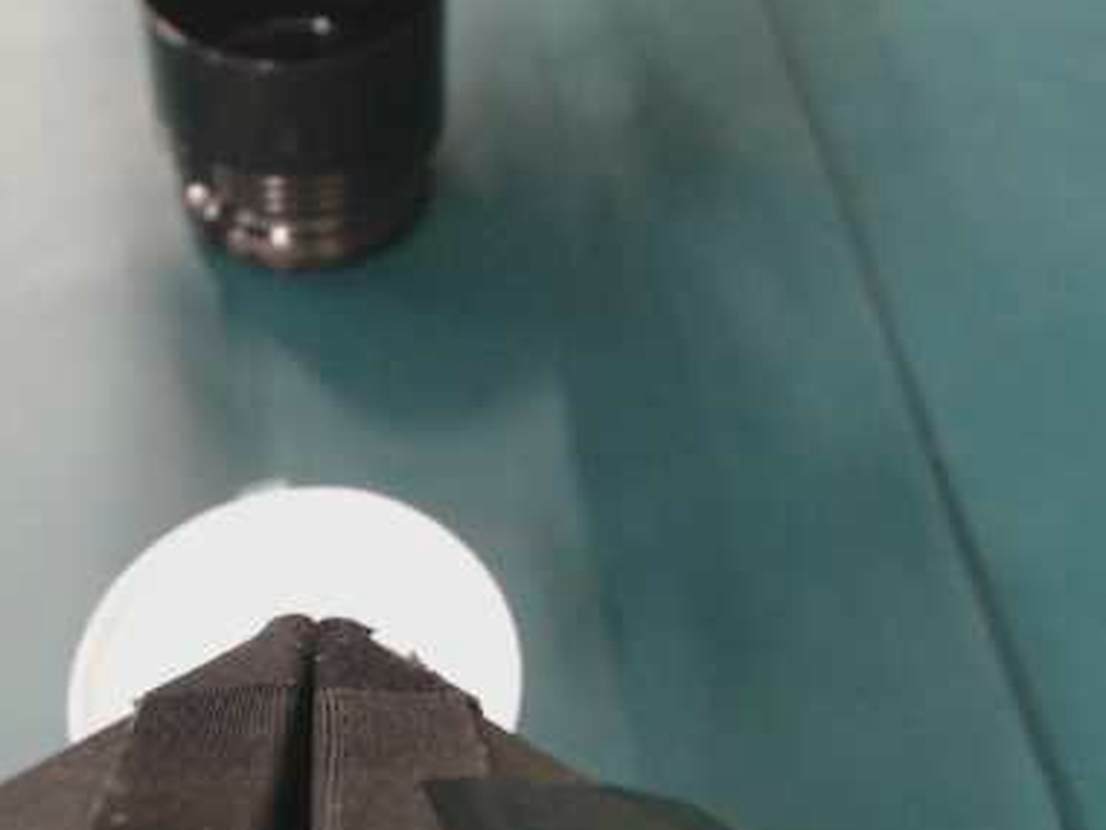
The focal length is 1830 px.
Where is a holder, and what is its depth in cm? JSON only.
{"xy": [295, 71], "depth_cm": 38.4}
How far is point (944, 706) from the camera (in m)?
0.38
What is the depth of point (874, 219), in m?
0.46
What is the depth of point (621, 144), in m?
0.48
